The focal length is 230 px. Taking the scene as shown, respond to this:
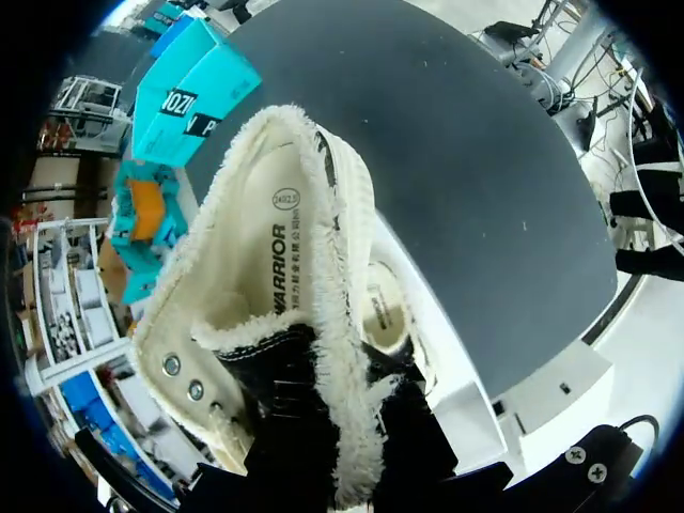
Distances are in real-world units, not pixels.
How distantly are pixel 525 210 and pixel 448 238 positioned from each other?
0.462 feet

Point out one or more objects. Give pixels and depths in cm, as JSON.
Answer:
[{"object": "white box", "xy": [459, 353], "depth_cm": 30.4}]

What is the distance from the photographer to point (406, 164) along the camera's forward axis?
0.978 feet

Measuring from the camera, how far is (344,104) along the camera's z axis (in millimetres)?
308

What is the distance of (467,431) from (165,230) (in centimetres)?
181.7

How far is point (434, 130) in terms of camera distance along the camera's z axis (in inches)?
11.03

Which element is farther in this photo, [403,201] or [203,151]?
[203,151]

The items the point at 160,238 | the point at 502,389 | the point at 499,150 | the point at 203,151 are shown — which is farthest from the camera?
the point at 160,238

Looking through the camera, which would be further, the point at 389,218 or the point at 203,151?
the point at 203,151

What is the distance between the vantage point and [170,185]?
1255 mm

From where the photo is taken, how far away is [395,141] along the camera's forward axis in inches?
11.72

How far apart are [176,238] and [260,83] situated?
1357mm

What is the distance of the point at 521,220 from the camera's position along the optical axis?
262 millimetres

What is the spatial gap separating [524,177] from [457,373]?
13.00 inches

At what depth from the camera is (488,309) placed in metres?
0.288

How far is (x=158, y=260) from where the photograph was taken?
1224 millimetres

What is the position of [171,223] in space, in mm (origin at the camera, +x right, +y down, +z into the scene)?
(-1199, -262, 1180)

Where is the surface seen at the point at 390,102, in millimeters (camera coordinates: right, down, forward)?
(69, -255, 290)
